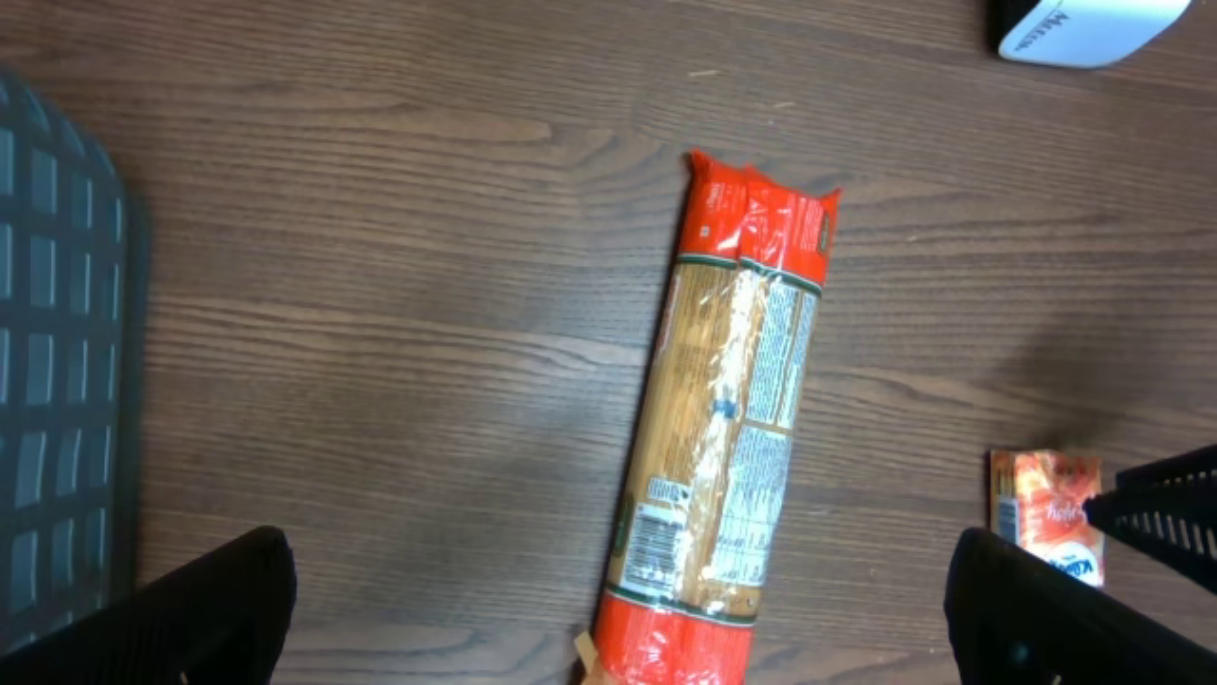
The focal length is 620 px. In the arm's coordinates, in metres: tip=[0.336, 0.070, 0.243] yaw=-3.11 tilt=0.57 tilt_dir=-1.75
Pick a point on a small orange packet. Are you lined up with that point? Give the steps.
Small orange packet: at (1041, 482)
Where the gripper would land: (549, 450)
Gap right in the picture ≈ 0.284 m
Gap up in the picture ≈ -0.017 m
Picture right, in the arm's axes = (cos(yaw), sin(yaw)) = (cos(-3.11), sin(-3.11)) = (-1.000, -0.032)
Picture up, in the arm's axes = (-sin(yaw), cos(yaw)) = (0.032, -1.000)
Move = gap right × picture right + gap up × picture up = 0.284 × (-1.000, -0.032) + (-0.017) × (0.032, -1.000) = (-0.285, 0.008) m
Goal = tip + move = (0.336, 0.070) + (-0.285, 0.008) = (0.051, 0.078) m
Distance to move = √((-0.285)² + 0.008²) = 0.285 m
Lined up (within 0.02 m)? 0.285 ≥ 0.02, so no
